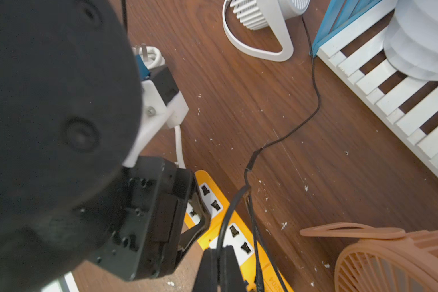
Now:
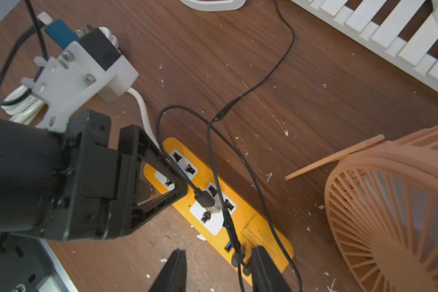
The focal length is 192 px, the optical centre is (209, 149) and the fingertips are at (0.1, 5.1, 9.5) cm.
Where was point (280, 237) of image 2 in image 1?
[289, 290]
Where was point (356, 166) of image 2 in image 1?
[376, 253]
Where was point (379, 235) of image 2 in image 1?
out of view
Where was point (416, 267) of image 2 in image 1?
out of view
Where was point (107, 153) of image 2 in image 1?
[170, 200]
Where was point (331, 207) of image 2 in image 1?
[342, 274]
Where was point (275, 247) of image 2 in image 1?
out of view
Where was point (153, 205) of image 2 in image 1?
[188, 244]
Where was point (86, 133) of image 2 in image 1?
[160, 182]
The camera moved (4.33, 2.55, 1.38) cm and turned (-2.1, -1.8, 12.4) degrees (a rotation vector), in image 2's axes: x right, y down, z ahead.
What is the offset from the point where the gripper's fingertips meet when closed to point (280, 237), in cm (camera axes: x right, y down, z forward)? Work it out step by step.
Same point in image 1: (289, 290)
Lens distortion: small
With the camera's turn undone = (289, 290) rotated by (2.1, 1.8, -12.4) degrees = (322, 261)
Parallax in x = 322 - 280 = 42 px
Pixels from centre = 322 - 209 = 113 px
Depth = (focal length · move right - pixels from centre · move ahead) / parallax = (192 · 4.33 - 113 · 1.38) / 42 = (831.36 - 155.94) / 42 = 675.42 / 42 = 16.1 cm
Right of the camera ≈ 5.9 cm
Down from the camera ≈ 6.9 cm
Offset = (right, down, depth) - fingertips = (5.9, 6.9, 16.1) - (0.1, 5.1, 9.5) = (5.8, 1.8, 6.6) cm
Would the fingertips close on that exact spot? no
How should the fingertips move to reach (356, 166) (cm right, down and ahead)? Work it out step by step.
Same point in image 1: (376, 253)
Lens distortion: small
With the camera's turn undone = (376, 253) rotated by (2.1, 1.8, -12.4) degrees = (402, 208)
Parallax in x = 402 - 356 = 46 px
Pixels from centre = 402 - 209 = 193 px
Depth = (focal length · move right - pixels from centre · move ahead) / parallax = (192 · 4.33 - 193 · 1.38) / 46 = (831.36 - 266.34) / 46 = 565.02 / 46 = 12.3 cm
Right of the camera = (x - centre x) · depth / focal length = (356 - 209) · 12.3 / 192 = 9.4 cm
Down from the camera = (y - centre y) · depth / focal length = (166 - 149) · 12.3 / 192 = 1.1 cm
Offset = (right, down, depth) - fingertips = (9.4, 1.1, 12.3) - (0.1, 5.1, 9.5) = (9.3, -4.0, 2.8) cm
Would the fingertips close on that exact spot? no
